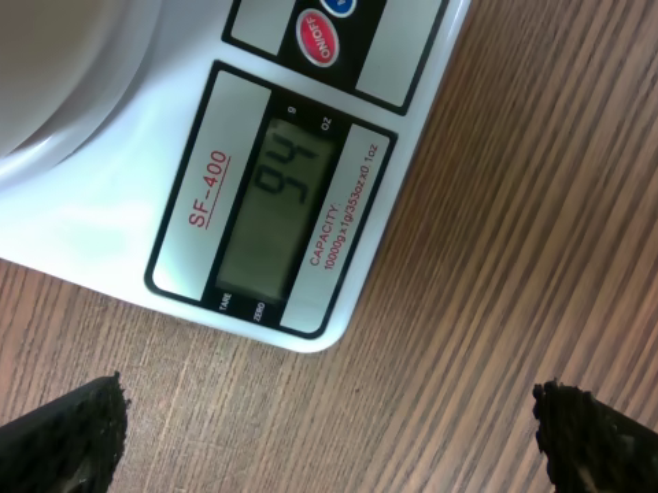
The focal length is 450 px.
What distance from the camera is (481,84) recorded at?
14.5 centimetres

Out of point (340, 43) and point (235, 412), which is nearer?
point (340, 43)

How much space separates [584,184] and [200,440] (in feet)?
0.532

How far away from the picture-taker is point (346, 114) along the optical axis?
5.05 inches

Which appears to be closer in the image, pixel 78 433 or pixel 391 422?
pixel 78 433

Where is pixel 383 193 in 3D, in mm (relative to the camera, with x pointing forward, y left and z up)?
(135, -17, 16)

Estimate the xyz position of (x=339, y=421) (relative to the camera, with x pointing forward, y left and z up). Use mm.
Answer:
(160, -4, -63)

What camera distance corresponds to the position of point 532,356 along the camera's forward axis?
15.8cm

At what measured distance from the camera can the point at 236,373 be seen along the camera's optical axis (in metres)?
0.157

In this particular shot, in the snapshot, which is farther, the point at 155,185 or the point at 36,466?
the point at 155,185

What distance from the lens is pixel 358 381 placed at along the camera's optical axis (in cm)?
15.8

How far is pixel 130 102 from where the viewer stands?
0.121 meters

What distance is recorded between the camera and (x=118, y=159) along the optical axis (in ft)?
0.406

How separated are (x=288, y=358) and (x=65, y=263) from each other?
0.075 meters

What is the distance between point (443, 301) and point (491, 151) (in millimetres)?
54

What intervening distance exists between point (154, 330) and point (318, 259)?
65 millimetres

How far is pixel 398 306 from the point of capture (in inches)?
6.08
